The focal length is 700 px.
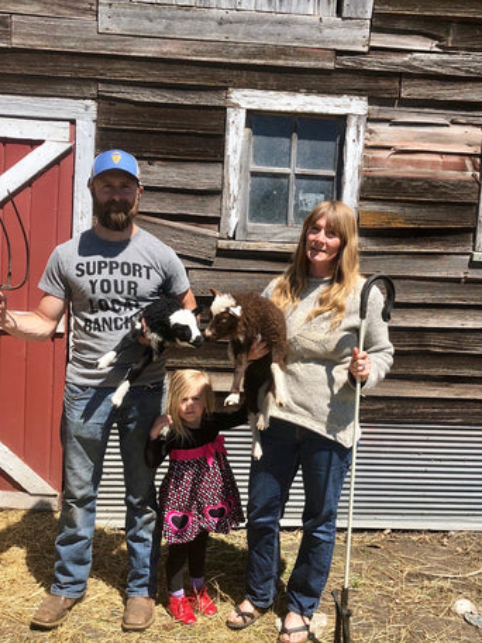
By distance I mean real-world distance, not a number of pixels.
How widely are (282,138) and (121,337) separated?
84.6 inches

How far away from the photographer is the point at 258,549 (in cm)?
360

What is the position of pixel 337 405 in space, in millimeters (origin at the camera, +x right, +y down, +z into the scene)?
(465, 404, 3369)

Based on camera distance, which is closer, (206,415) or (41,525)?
(206,415)

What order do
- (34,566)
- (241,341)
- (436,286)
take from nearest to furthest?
(241,341)
(34,566)
(436,286)

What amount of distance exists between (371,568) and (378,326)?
2005 mm

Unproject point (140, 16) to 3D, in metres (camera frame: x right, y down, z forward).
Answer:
(-0.66, -2.00, 4.63)

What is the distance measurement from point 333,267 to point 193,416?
1037mm

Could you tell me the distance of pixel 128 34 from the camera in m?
4.64

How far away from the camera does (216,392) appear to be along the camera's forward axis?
4.91 meters

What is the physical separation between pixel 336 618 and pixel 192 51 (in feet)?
11.7

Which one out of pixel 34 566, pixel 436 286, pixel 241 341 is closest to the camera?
pixel 241 341

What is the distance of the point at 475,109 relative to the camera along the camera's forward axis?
4934 millimetres

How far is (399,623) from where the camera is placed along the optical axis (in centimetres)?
385

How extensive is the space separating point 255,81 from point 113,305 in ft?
7.03

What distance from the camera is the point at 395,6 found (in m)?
4.78

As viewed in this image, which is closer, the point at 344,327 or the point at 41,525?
the point at 344,327

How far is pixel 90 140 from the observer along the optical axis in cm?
469

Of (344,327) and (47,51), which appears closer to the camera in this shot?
(344,327)

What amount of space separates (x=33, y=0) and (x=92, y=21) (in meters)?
0.40

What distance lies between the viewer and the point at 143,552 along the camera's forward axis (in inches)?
142

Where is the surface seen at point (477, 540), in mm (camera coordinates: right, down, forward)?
(1736, 1612, 5131)

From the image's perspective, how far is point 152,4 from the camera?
465cm
